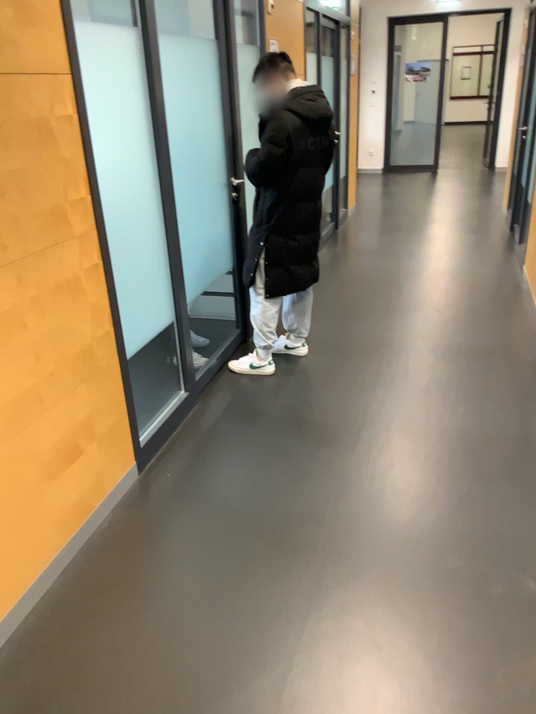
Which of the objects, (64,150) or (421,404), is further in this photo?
(421,404)

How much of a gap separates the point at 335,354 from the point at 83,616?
7.11 feet

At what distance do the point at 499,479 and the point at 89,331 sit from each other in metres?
1.71

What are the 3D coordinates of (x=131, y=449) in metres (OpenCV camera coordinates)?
(-0.58, 0.42, 2.52)

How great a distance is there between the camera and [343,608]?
1848 millimetres

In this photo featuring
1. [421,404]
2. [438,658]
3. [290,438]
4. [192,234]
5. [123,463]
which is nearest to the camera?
[438,658]

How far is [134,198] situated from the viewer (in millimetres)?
2475

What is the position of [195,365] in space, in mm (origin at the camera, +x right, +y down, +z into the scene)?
(-407, 92, 3381)

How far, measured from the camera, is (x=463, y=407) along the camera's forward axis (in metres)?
2.94

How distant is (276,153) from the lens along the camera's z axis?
298 cm

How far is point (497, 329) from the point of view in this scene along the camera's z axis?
12.5 ft

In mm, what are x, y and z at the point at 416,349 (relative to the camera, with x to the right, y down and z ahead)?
(910, -3, 3615)

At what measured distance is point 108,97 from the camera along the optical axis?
2.20m

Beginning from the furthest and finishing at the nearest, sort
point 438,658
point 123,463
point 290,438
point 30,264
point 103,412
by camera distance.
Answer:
point 290,438 > point 123,463 > point 103,412 > point 30,264 > point 438,658

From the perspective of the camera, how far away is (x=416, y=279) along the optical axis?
484 cm

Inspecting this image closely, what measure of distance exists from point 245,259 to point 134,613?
2081mm

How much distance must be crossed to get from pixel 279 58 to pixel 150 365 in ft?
6.07

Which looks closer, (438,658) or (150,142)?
(438,658)

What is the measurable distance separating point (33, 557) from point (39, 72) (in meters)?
1.52

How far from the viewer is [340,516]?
2250mm

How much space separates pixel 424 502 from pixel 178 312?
1.39 metres

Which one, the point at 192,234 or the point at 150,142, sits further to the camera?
the point at 192,234

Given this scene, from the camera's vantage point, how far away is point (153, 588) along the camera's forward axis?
6.41ft
